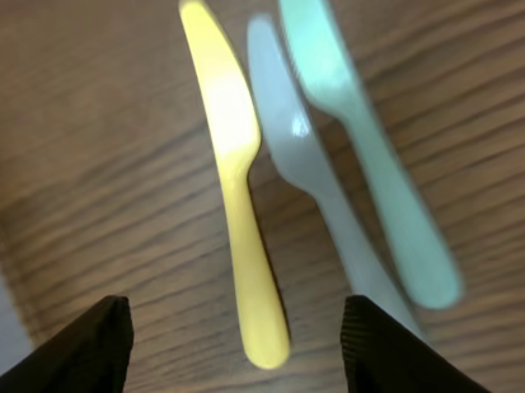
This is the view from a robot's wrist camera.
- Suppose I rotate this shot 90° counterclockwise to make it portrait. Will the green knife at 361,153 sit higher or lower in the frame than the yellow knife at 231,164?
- Higher.
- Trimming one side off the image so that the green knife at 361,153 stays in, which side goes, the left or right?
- Left.
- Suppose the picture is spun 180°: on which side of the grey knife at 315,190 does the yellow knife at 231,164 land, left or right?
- Right.
